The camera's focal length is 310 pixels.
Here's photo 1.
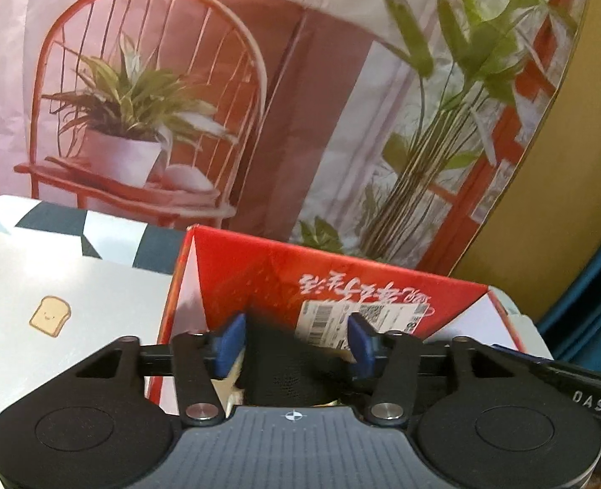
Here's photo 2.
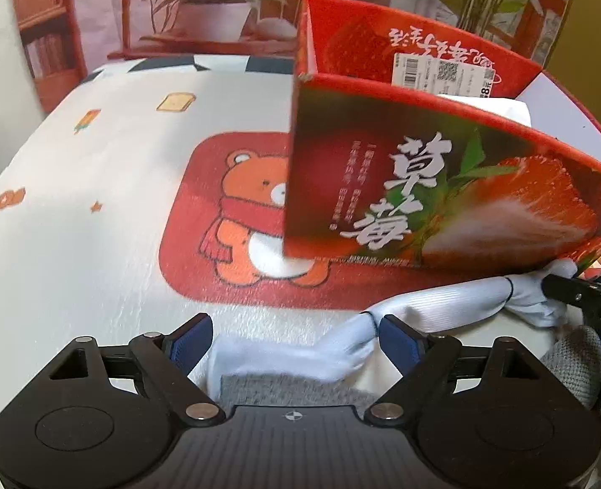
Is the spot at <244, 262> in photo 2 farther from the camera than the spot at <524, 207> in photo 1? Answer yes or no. No
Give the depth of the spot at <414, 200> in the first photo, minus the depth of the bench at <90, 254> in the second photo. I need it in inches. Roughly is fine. 14 inches
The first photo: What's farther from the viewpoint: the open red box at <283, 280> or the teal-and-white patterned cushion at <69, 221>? The teal-and-white patterned cushion
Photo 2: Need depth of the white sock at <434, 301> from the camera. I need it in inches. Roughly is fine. About 6 inches
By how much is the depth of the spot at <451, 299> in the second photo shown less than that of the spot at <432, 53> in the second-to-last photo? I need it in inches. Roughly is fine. 9 inches
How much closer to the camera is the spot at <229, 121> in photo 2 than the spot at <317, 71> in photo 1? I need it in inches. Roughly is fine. 4 inches
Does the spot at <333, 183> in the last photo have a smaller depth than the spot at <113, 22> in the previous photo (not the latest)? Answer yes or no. Yes
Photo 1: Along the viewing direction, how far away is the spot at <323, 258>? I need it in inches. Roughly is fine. About 10 inches
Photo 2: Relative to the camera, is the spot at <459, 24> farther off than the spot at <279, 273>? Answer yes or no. Yes
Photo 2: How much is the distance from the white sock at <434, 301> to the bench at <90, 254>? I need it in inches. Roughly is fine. About 9 inches
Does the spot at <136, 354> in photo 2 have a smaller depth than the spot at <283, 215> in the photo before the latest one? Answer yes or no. Yes
